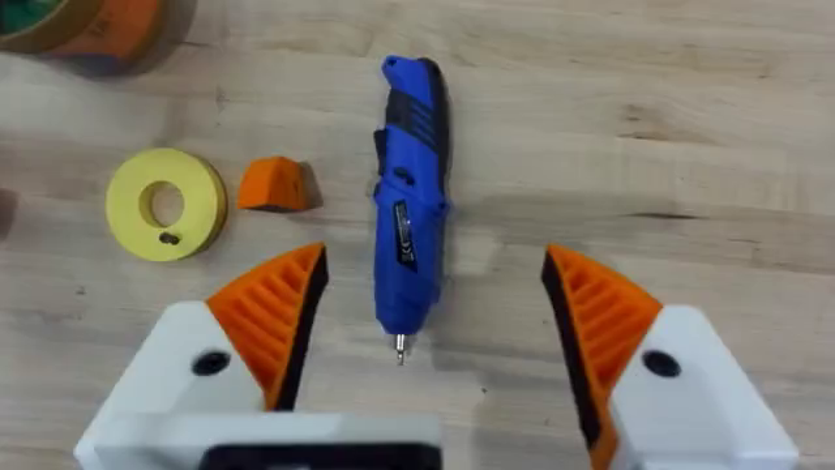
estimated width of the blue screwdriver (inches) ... 2.0
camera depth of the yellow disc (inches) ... 14.7
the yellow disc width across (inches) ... 3.7
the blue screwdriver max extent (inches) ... 8.9
